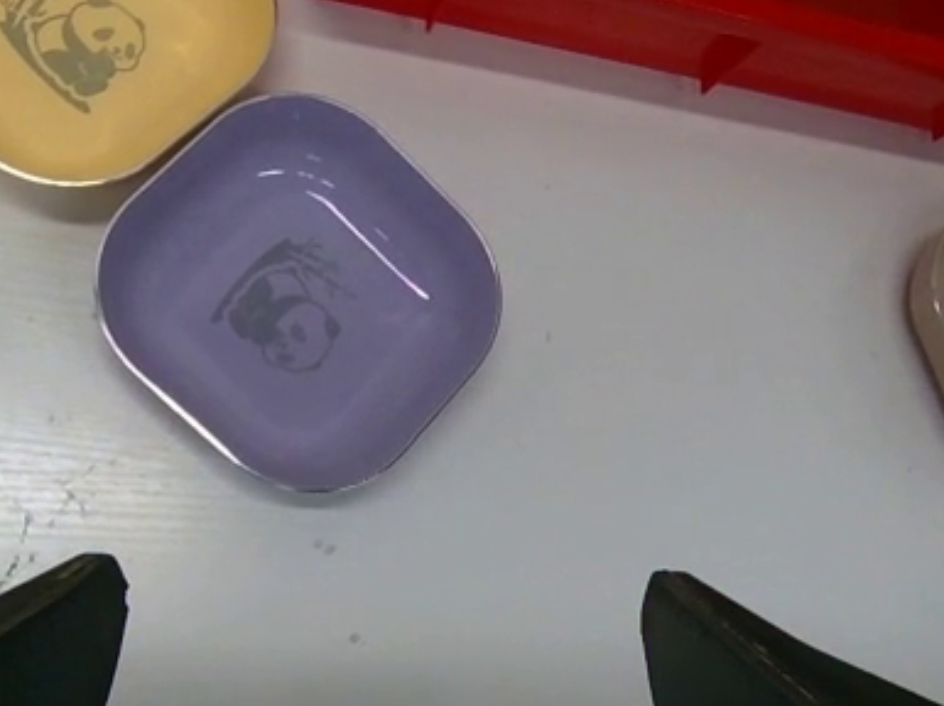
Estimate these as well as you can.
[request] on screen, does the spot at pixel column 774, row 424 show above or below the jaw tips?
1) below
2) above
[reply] 2
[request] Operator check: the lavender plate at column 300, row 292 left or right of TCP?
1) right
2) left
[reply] 2
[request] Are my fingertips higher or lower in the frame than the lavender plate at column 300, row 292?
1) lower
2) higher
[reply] 1
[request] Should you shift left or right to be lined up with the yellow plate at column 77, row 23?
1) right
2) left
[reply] 2
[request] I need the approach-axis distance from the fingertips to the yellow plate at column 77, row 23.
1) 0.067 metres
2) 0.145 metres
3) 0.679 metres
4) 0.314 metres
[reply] 4
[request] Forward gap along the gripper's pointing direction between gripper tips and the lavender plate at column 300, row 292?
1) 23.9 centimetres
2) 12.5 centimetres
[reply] 1
